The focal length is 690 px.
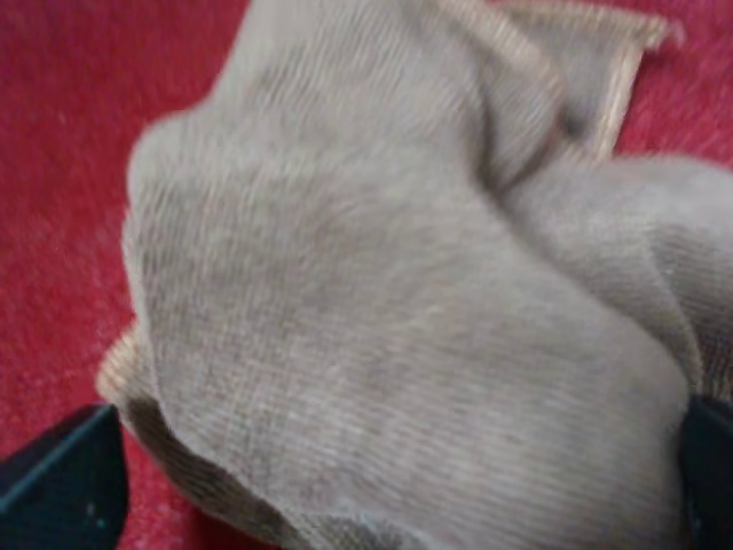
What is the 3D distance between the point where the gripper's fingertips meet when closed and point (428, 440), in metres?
0.02

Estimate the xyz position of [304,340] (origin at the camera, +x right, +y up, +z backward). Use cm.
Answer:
(-1.2, -1.1, -11.9)

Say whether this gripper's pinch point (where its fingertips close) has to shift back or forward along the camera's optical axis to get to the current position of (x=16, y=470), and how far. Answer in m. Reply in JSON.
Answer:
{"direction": "back", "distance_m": 0.027}

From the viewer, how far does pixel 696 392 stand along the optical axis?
13.3 centimetres

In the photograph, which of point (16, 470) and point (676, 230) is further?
point (676, 230)

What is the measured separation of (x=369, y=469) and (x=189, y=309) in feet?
0.14

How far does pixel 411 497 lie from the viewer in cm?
10.7

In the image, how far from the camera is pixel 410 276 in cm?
12.3

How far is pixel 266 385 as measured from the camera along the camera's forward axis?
0.12 m

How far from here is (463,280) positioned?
0.12 metres

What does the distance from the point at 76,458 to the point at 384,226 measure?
63 millimetres

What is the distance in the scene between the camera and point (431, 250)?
4.92 inches

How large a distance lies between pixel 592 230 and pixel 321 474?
0.241ft

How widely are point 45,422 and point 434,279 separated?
0.301 feet

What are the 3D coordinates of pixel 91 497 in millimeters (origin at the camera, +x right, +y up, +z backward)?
(-45, -35, -111)

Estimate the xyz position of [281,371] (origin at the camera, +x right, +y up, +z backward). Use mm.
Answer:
(-16, -16, -117)

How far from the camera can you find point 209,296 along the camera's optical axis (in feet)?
0.40

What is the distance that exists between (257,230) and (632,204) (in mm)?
77

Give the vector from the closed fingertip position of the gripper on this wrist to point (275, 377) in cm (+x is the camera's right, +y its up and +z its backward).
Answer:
(-2.0, 1.3, 0.7)

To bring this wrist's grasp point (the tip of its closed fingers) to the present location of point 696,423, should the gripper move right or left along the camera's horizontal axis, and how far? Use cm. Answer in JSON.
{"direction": "right", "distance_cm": 4.9}

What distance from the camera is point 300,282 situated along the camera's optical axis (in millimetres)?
122

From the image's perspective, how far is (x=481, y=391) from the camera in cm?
11.2

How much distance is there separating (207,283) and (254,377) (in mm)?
19
